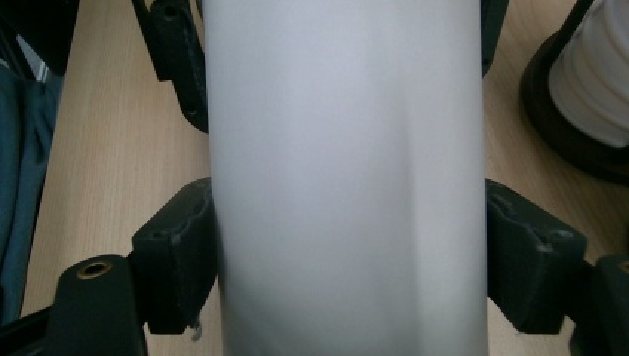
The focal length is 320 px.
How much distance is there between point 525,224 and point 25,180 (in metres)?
0.263

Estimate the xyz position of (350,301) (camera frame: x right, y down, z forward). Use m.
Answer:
(0.007, 0.024, 0.063)

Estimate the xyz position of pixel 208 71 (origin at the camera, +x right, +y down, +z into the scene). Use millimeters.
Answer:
(-25, -25, 76)

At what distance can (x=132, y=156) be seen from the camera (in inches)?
8.10

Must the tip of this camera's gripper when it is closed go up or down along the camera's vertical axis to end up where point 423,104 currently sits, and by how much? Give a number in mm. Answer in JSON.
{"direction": "up", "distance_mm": 21}

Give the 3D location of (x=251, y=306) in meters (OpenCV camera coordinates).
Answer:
(-0.013, 0.028, 0.070)

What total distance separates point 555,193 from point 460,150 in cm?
13.9

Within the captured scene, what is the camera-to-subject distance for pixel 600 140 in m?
0.160

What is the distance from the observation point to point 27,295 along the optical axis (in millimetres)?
178

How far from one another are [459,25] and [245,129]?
1.96 inches

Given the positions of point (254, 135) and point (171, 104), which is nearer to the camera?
point (254, 135)

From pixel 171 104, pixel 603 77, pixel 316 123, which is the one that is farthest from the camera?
pixel 171 104

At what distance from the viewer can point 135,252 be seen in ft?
0.211

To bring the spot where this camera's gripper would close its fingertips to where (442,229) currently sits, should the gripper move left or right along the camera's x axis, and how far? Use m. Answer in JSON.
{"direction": "right", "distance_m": 0.018}

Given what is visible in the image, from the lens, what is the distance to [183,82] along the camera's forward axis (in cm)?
10.3

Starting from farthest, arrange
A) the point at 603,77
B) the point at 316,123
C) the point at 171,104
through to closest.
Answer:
1. the point at 171,104
2. the point at 603,77
3. the point at 316,123

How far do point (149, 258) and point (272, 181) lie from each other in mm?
29

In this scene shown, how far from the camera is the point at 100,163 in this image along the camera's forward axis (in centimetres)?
20.7

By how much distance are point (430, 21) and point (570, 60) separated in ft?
0.477

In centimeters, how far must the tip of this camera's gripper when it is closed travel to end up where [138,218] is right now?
13.6

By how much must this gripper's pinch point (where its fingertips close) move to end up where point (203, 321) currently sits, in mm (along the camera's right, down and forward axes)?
(-64, 66, 50)

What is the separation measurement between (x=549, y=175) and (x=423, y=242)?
15.1cm

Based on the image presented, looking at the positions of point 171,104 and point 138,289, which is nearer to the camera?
point 138,289

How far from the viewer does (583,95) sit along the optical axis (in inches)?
6.08

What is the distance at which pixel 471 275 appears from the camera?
71 millimetres

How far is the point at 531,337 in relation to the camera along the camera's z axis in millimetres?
140

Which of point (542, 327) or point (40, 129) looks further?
point (40, 129)
